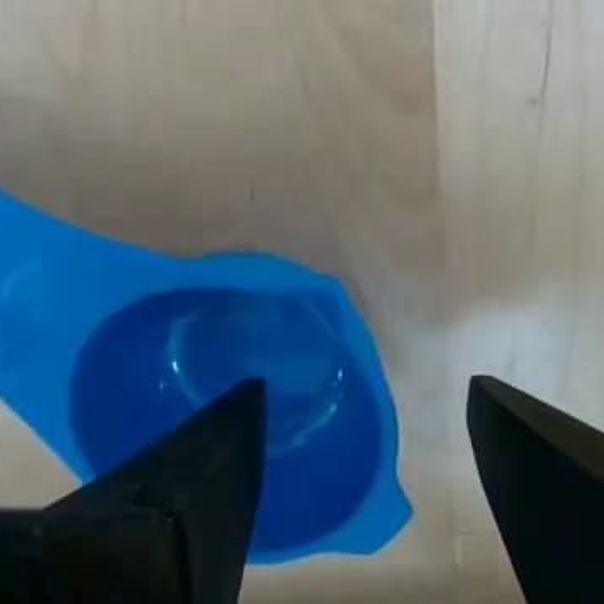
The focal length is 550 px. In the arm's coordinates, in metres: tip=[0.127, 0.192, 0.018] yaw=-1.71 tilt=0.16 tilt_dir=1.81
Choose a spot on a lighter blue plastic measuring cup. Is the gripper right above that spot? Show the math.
Lighter blue plastic measuring cup: pixel (146, 373)
Where the gripper would land: (370, 356)
Error right in the picture ≈ -0.052 m
Error up in the picture ≈ -0.005 m
Picture right, in the arm's axes = (cos(yaw), sin(yaw)) = (cos(-1.71), sin(-1.71)) = (-0.139, -0.990)
Picture up, in the arm's axes = (-sin(yaw), cos(yaw)) = (0.990, -0.139)
Move = error right * picture right + error up * picture up = -0.052 * (-0.139, -0.990) + (-0.005) * (0.990, -0.139) = (0.002, 0.052) m
Target = tip + move = (0.127, 0.192) + (0.002, 0.052) = (0.129, 0.244) m
Length of the move = sqrt(0.002^2 + 0.052^2) = 0.052 m
Lined up (within 0.02 m)? 0.052 >= 0.02, so no
